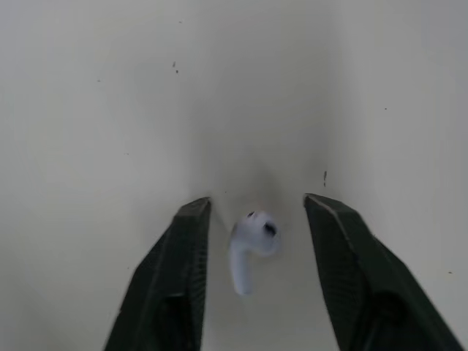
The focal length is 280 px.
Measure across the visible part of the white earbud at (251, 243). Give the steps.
Real size ≈ 2.7 cm
Edge pixels: (232, 275), (269, 215)
Size in the image = √((269 − 232)² + (275 − 215)²) = 70 px
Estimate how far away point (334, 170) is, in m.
0.104
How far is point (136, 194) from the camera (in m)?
0.101
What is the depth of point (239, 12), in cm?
8.9
